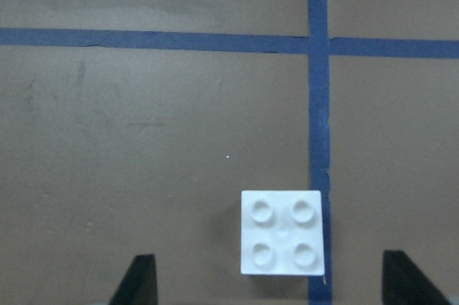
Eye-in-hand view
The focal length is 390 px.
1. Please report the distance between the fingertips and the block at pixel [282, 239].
17 millimeters
